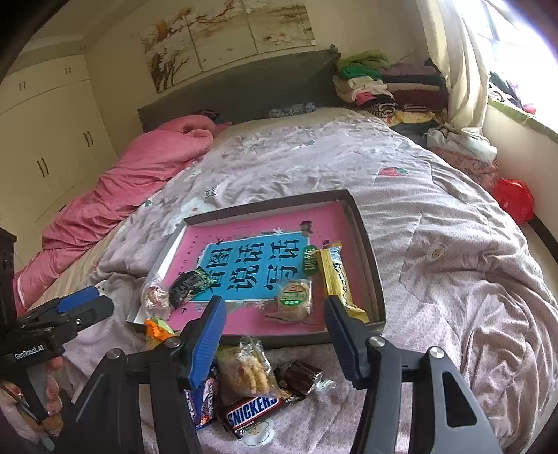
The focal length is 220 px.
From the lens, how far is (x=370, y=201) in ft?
1.062

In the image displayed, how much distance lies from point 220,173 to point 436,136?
1378 mm

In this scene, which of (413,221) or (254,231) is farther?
(254,231)

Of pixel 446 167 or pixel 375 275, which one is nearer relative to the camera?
pixel 375 275

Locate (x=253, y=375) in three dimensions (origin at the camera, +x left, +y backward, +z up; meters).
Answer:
(0.018, -0.145, -0.103)

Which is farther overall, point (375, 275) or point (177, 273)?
point (177, 273)

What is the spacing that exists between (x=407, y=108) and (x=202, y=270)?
5.708 feet

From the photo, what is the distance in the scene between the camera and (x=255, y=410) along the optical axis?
14.4 cm

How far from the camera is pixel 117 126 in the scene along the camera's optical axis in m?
1.852

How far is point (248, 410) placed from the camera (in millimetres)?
145

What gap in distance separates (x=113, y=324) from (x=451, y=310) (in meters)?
0.427

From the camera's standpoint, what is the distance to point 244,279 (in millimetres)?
266

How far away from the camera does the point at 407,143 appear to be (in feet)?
1.775

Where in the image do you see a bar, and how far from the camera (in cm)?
[253,410], 14.5 cm

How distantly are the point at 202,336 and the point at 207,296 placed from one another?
0.190 m

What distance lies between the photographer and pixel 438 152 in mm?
987

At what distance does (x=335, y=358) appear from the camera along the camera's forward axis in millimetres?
166

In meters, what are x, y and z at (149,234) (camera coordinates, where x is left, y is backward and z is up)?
(0.283, -0.416, 0.022)
